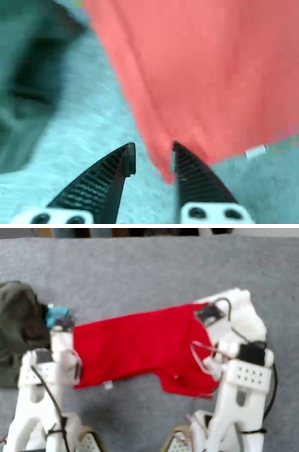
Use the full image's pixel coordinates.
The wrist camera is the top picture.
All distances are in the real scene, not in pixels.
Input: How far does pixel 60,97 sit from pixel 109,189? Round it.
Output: approximately 9 cm
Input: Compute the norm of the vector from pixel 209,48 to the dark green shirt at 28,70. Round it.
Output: approximately 12 cm
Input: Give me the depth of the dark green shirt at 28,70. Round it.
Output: approximately 15 cm
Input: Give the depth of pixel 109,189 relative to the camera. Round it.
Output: approximately 9 cm
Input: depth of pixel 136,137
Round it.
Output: approximately 16 cm
